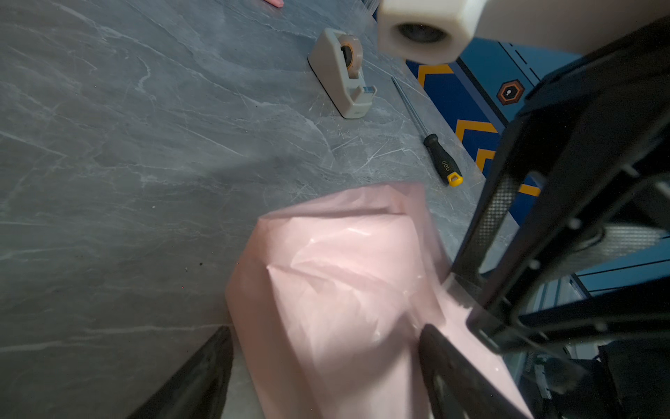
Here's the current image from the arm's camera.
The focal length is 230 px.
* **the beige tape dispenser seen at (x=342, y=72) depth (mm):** 333
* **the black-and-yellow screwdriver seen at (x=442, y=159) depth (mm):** 409
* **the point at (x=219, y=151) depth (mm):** 231
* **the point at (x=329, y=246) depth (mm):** 86
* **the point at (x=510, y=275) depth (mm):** 76
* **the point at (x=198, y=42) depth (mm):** 273
